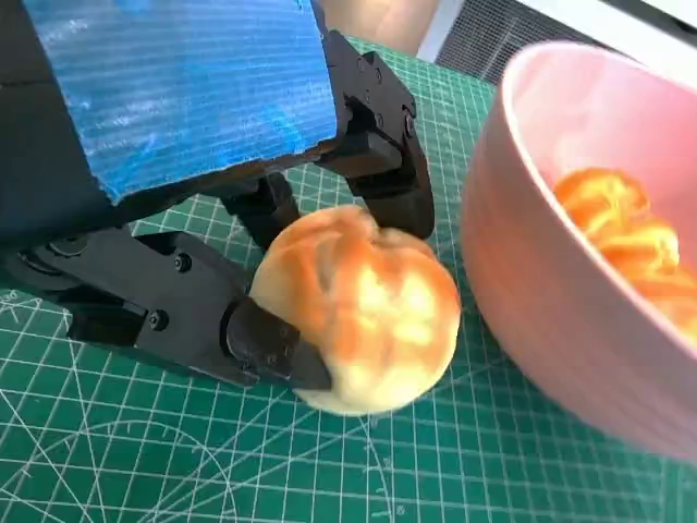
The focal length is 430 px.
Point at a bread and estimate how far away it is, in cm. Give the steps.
Pixel: (364, 289)
Endpoints: (316, 212), (405, 403)
Size in the image = sqrt((405 - 316)^2 + (403 - 212)^2) = 211 px
True size ≈ 6.9 cm
Depth = focal length * true size / size in the image = 430 * 6.9 / 211 = 14.1 cm
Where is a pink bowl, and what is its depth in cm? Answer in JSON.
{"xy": [577, 106], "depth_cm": 21.6}
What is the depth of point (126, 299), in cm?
7.2
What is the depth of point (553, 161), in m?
0.233
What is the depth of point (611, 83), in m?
0.213
